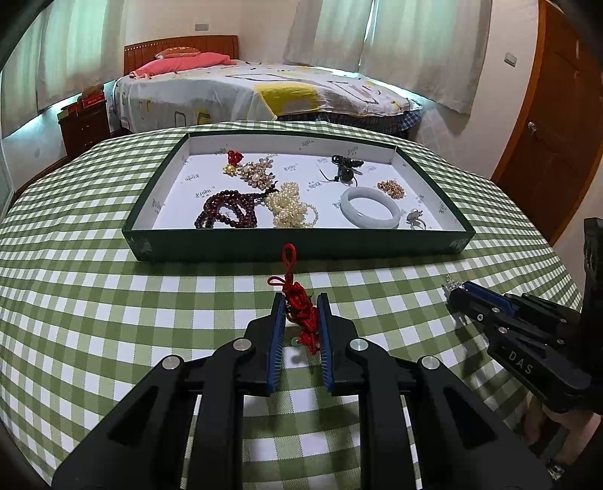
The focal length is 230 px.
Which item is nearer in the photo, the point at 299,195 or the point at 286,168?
the point at 299,195

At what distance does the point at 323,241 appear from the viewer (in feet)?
0.57

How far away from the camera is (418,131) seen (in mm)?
1456

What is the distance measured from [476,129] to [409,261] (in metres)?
1.69

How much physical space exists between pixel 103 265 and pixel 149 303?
2.81 inches

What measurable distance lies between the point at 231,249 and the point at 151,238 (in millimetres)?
62

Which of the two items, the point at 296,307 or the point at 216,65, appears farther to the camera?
the point at 216,65

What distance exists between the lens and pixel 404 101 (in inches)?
46.38

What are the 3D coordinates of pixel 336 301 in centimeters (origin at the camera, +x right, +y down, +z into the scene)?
(2.6, 4.3, 16.6)

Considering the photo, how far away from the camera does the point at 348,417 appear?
0.350 feet

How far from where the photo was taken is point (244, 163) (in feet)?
0.95

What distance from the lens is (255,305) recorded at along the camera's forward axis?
15.5 cm

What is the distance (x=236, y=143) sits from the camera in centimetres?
30.3

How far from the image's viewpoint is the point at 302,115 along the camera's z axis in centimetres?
58.8

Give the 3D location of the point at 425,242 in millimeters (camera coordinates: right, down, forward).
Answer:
(115, -1, 194)

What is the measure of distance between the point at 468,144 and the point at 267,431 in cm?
187.2

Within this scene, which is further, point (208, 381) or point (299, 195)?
point (299, 195)

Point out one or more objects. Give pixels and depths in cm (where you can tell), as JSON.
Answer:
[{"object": "wooden door", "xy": [554, 124]}, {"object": "jade bangle", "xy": [370, 207]}, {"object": "green tray", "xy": [300, 244]}, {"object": "black pendant", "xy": [347, 170], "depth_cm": 28.7}, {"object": "dark nightstand", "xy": [85, 128]}, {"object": "gold chain", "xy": [392, 189]}]
